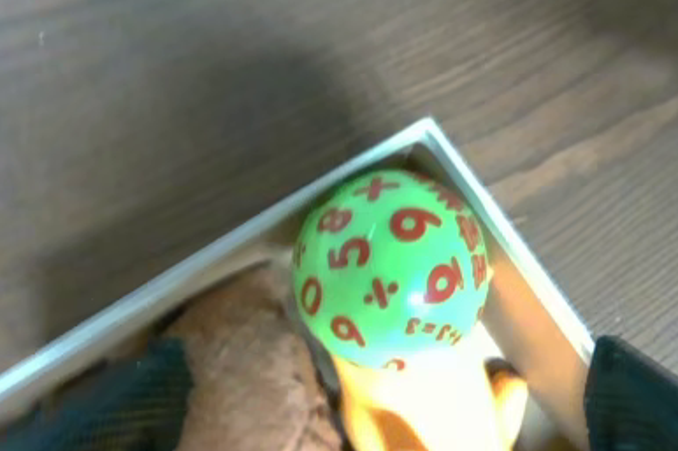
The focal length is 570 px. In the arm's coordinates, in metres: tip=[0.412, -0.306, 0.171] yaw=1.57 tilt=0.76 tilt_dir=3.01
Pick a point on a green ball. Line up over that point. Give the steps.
Green ball: at (394, 272)
Where the gripper would land: (339, 354)
Error right in the picture ≈ 0.013 m
Error up in the picture ≈ 0.023 m
Picture right, in the arm's axes = (cos(yaw), sin(yaw)) = (cos(1.57), sin(1.57)) = (0.001, 1.000)
Picture up, in the arm's axes = (-sin(yaw), cos(yaw)) = (-1.000, 0.001)
Move = error right × picture right + error up × picture up = 0.013 × (0.001, 1.000) + 0.023 × (-1.000, 0.001) = (-0.023, 0.013) m
Target = tip + move = (0.412, -0.306) + (-0.023, 0.013) = (0.389, -0.293) m
Distance to move = √((-0.023)² + 0.013²) = 0.026 m
Lined up to begin with (within 0.02 m)? 0.026 ≥ 0.02, so no
